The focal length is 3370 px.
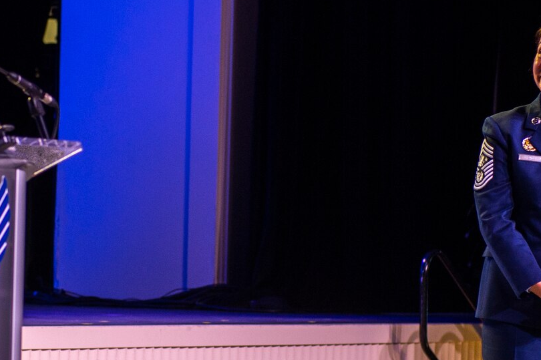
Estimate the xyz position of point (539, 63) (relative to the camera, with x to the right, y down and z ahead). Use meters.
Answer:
(0.60, -0.26, 7.50)

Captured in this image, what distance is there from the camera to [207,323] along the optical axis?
1327 centimetres

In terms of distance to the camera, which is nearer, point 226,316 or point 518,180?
point 518,180

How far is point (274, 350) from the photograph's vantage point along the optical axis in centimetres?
1359

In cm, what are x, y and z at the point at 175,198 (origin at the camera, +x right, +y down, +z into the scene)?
(-53, 10, 1881)

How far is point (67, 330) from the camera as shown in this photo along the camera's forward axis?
12.0 metres

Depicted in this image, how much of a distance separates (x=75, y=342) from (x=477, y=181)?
4579mm

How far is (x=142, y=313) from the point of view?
1586 centimetres

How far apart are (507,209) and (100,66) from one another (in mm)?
12017

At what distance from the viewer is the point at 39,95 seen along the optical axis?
16.6ft

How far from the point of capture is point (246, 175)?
734 inches

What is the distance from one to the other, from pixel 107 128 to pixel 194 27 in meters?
0.81

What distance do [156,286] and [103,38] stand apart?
156 centimetres

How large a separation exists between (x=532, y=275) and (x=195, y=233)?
38.2ft

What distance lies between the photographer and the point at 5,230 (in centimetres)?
497

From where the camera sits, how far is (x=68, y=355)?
11983 mm

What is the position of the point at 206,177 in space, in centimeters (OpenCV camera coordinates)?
(-35, -1, 1869)

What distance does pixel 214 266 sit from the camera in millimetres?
18570

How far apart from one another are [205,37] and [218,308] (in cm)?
192
